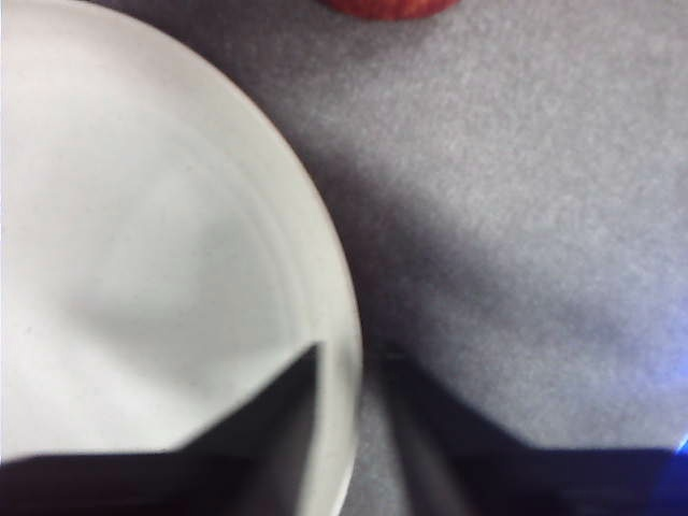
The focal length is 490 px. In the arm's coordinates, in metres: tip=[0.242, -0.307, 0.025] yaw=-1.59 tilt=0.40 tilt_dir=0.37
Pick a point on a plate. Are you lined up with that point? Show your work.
Plate: at (175, 263)
Going straight down, the gripper lands at: (351, 357)
Error right in the image ≈ -0.053 m
Error up in the image ≈ 0.026 m
Image right, in the arm's axes = (cos(yaw), sin(yaw)) = (cos(-1.59), sin(-1.59)) = (-0.019, -1.000)
Image up, in the arm's axes = (-sin(yaw), cos(yaw)) = (1.000, -0.019)
Move = error right × image right + error up × image up = -0.053 × (-0.019, -1.000) + 0.026 × (1.000, -0.019) = (0.027, 0.053) m
New position = tip + move = (0.242, -0.307) + (0.027, 0.053) = (0.269, -0.254) m
Length of the move = √(0.027² + 0.053²) = 0.059 m
Lined up (within 0.02 m)? 0.059 ≥ 0.02, so no
